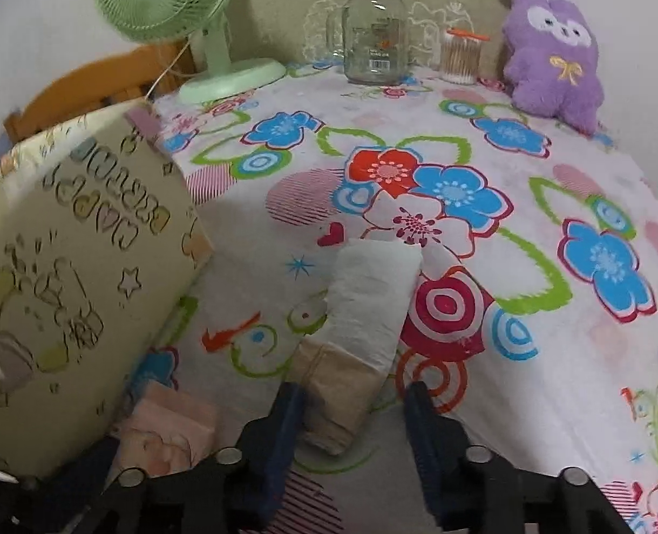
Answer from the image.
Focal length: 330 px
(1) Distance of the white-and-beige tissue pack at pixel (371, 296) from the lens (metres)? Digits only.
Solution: 0.137
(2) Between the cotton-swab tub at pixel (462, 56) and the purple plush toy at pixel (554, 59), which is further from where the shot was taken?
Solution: cotton-swab tub
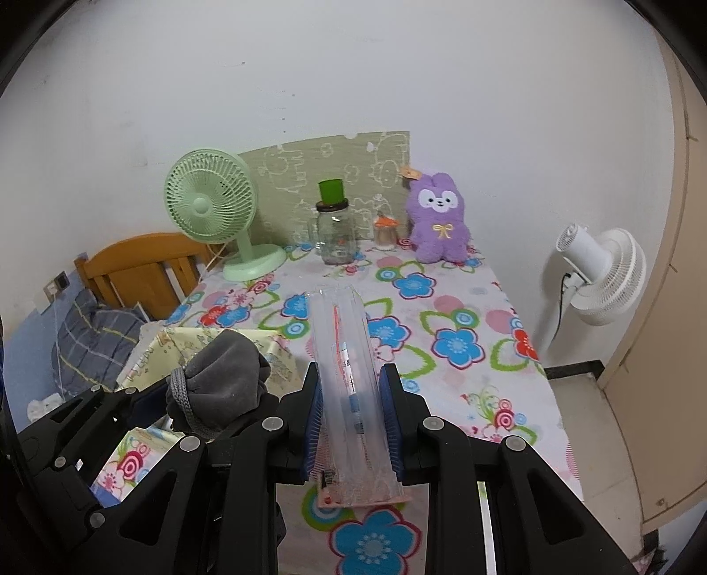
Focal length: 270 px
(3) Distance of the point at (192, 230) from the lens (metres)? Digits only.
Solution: 0.503
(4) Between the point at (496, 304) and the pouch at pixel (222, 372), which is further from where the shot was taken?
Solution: point at (496, 304)
